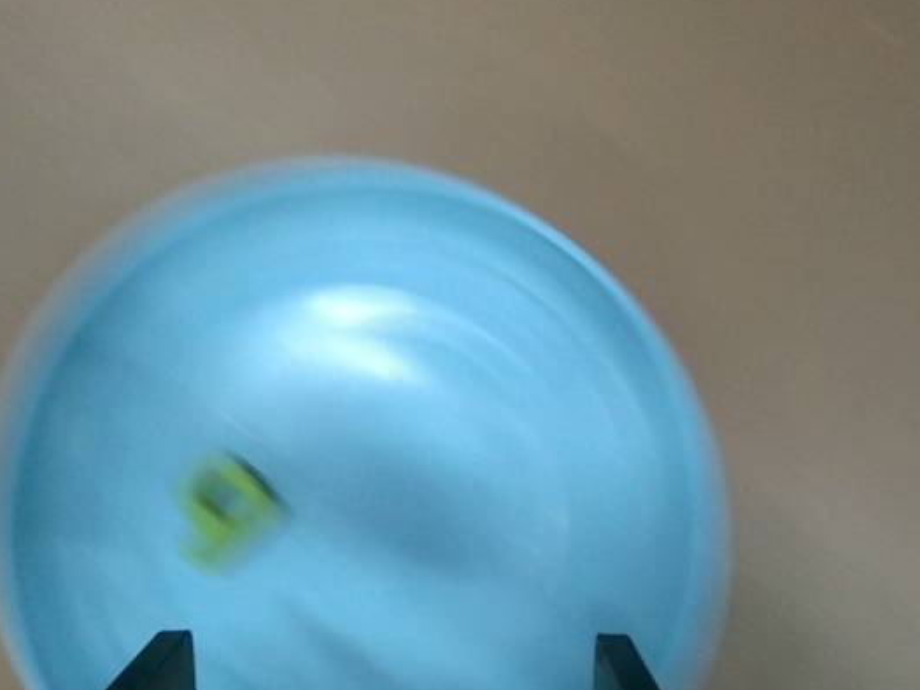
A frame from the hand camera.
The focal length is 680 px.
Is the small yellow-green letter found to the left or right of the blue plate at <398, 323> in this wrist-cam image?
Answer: left
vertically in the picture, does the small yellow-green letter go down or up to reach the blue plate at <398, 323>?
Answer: up
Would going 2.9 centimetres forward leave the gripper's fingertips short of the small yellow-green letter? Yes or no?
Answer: yes
